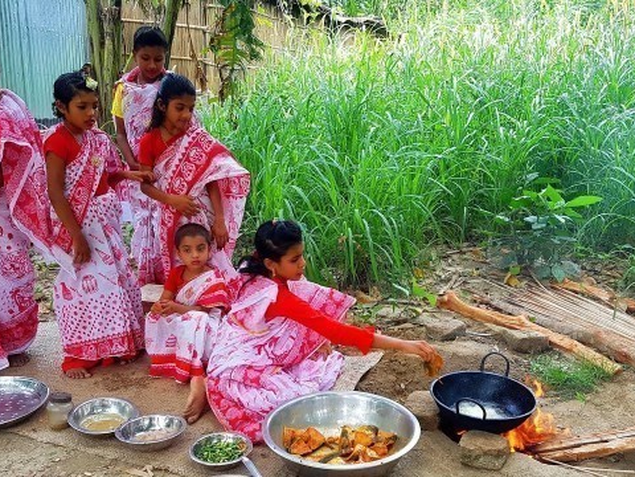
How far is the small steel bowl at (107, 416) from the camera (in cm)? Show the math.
Edges: (68, 415), (138, 415)
Real size: about 33.4 cm
Apparent size = 138 - 68 = 70 px
Focal length: about 660 px
Depth = focal length * real size / apparent size = 660 * 33.4 / 70 = 314.9 cm
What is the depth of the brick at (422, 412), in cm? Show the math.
Edges: (410, 393), (437, 429)
Real size: about 20.2 cm
Apparent size = sqrt((437 - 410)^2 + (429 - 393)^2) = 45 px
Depth = focal length * real size / apparent size = 660 * 20.2 / 45 = 296.3 cm
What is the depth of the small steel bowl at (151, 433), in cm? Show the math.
Edges: (114, 435), (187, 425)
Real size: about 33.1 cm
Apparent size = sqrt((187 - 114)^2 + (435 - 425)^2) = 74 px
Depth = focal length * real size / apparent size = 660 * 33.1 / 74 = 295.2 cm
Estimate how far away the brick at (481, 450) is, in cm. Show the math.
Edges: (458, 450), (511, 450)
Real size: about 21.5 cm
Apparent size = 511 - 458 = 53 px
Depth = focal length * real size / apparent size = 660 * 21.5 / 53 = 267.7 cm
